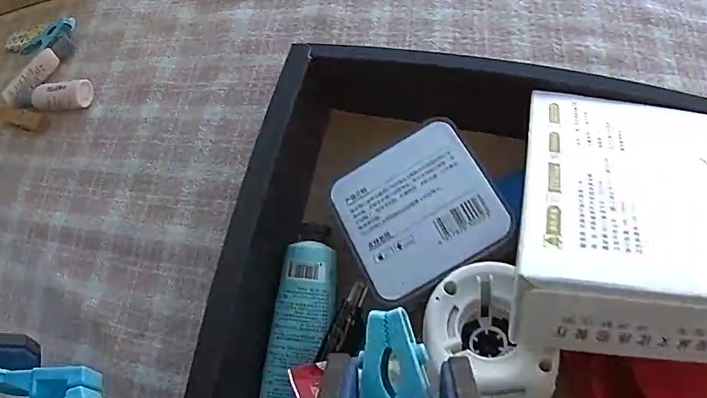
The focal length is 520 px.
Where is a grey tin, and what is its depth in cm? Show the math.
Location: (422, 204)
Endpoints: (351, 252), (484, 172)
Size in pixels = √((484 - 351)² + (252 - 172)²) = 155 px
True size ≈ 6.7 cm
Distance from the camera = focal length · true size / size in pixels = 520 · 6.7 / 155 = 22.5 cm
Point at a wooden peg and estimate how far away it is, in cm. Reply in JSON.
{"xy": [25, 120], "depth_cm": 31.6}
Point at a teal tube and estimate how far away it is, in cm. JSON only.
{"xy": [300, 323], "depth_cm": 22.1}
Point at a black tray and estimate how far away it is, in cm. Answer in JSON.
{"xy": [228, 297], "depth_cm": 21.0}
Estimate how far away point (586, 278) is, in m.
0.149
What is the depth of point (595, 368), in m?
0.204
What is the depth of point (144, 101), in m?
0.312
